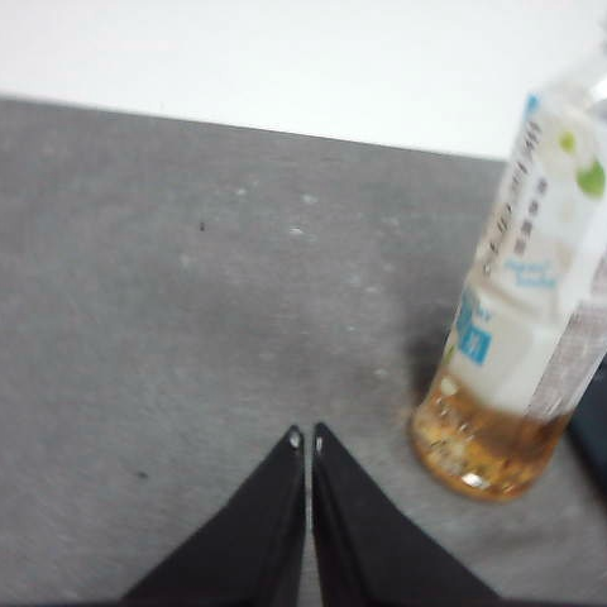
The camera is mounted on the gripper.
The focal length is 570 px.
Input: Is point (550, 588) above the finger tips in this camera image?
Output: no
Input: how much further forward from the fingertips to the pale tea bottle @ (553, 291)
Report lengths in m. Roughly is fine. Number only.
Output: 0.09
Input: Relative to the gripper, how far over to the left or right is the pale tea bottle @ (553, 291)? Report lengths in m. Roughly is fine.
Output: right 0.09
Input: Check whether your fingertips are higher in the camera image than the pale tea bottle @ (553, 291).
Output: no
